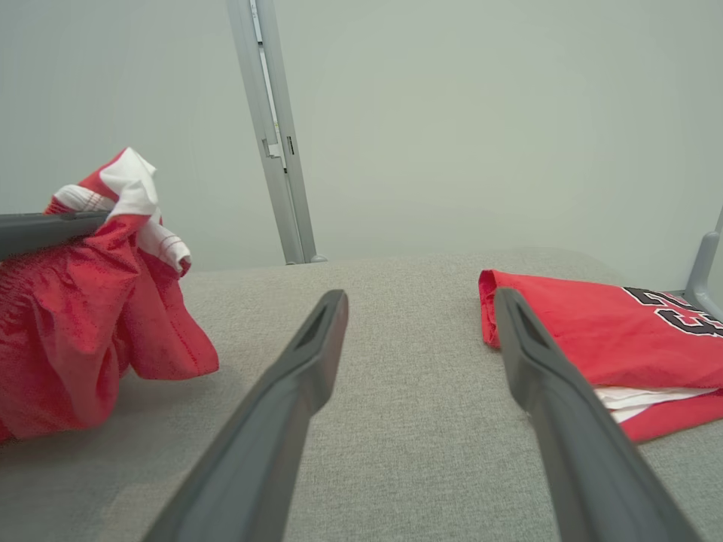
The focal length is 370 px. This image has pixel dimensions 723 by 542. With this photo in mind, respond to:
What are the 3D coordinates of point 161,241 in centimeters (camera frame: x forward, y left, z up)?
(24.2, 12.1, 1.8)

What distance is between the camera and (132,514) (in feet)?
0.772

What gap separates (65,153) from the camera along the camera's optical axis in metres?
0.790

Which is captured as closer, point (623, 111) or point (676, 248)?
point (623, 111)

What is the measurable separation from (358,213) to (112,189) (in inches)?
24.57

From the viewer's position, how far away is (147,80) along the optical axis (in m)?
0.722

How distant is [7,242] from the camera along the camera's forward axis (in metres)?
0.186

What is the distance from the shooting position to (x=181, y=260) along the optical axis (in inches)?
9.68

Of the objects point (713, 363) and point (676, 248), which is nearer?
point (713, 363)

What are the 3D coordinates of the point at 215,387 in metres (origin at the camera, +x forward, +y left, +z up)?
(0.318, 0.117, -0.095)

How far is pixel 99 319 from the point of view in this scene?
8.33 inches

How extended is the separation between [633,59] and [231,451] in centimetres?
91.8

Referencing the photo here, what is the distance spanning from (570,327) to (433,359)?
0.118m

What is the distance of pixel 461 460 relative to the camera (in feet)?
0.773

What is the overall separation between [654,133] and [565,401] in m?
0.917

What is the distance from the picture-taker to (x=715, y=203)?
758mm

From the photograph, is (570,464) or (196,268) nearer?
(570,464)
